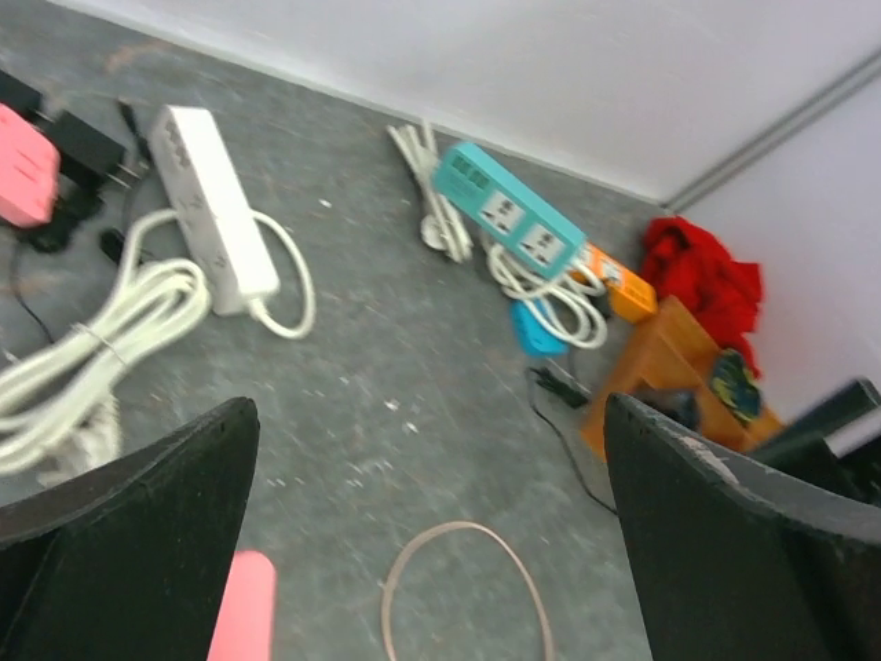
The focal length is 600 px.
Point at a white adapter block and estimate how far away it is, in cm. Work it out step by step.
Position in the image: (201, 182)
Endpoints: (172, 107), (248, 301)
Apparent size = √((248 − 172)² + (301 − 107)²) = 208 px
Real size ≈ 15.7 cm
Depth = focal length × real size ÷ apparent size = 600 × 15.7 ÷ 208 = 45.3 cm
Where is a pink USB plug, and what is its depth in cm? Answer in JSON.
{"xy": [3, 154], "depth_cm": 36.1}
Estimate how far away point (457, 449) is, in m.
0.519
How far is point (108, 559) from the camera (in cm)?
8.0
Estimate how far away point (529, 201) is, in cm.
56.7
